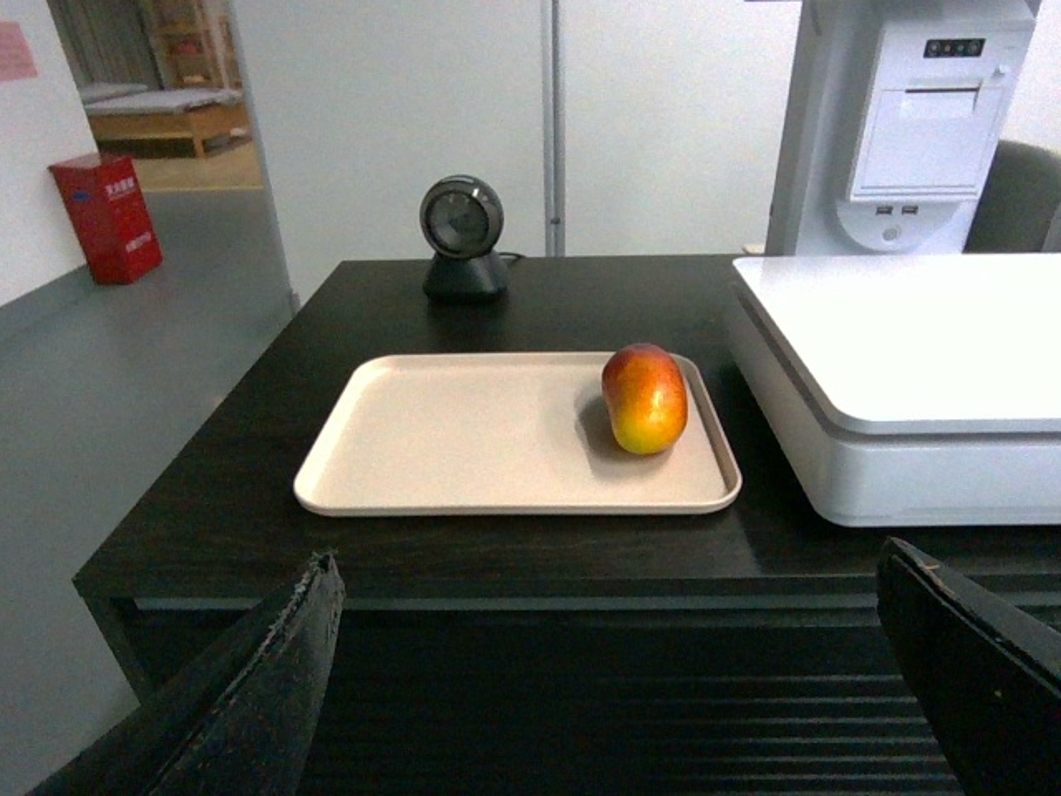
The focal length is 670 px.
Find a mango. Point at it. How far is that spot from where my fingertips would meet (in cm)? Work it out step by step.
Where the fingertips would meet: pixel (602, 563), depth: about 10.0 cm
Mango: pixel (647, 400), depth: about 46.3 cm
Ahead = object depth - fingertip depth = 46.3 - 10.0 = 36.3 cm
Right of the fingertips: about 6.2 cm
Down from the fingertips: about -3.1 cm
Distance = sqrt(ahead^2 + right^2 + down^2) = sqrt(36.3^2 + 6.2^2 + (-3.1)^2) = 37.0 cm
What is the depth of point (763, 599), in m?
0.385
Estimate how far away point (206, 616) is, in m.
0.408
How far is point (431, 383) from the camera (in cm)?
58.9
